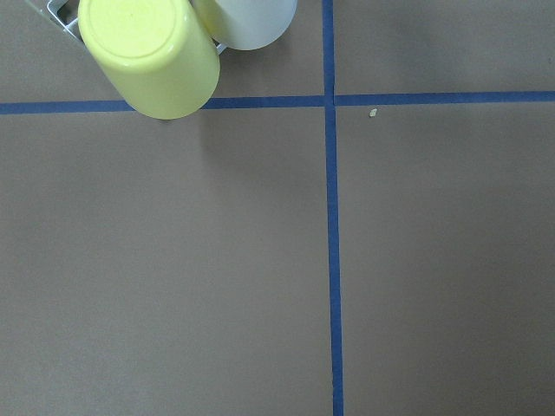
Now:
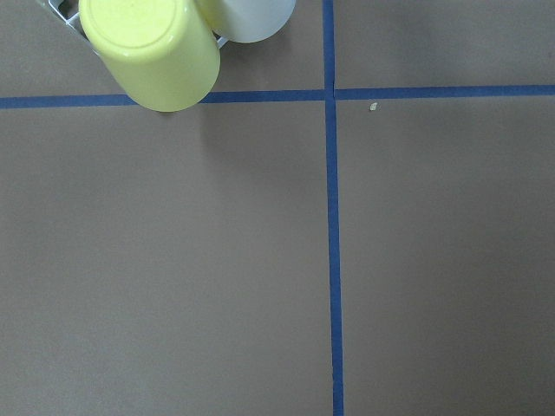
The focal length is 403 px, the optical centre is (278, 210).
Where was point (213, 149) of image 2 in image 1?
[213, 155]
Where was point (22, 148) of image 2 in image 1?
[20, 154]
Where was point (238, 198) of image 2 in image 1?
[238, 204]
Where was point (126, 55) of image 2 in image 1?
[125, 65]
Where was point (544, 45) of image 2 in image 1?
[543, 51]
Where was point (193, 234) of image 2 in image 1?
[193, 240]
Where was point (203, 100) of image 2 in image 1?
[203, 107]
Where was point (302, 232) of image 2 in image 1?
[301, 238]
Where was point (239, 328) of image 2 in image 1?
[239, 334]
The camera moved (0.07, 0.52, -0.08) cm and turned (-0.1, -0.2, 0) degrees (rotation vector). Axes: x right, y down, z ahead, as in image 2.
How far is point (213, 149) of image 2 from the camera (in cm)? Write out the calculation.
In image 1: (213, 155)
Lens distortion: small
Corrected for the turn = (213, 155) rotated by (0.1, 0.2, 0) degrees = (214, 154)
Disparity in y = 154 − 149 = 5 px, too small to triangulate
Depth by eye ≈ 36.6 cm
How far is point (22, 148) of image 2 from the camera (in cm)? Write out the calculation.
In image 1: (20, 154)
Lens distortion: small
Corrected for the turn = (20, 154) rotated by (0.1, 0.2, 0) degrees = (22, 153)
Disparity in y = 153 − 148 = 5 px, too small to triangulate
Depth by eye ≈ 36.2 cm
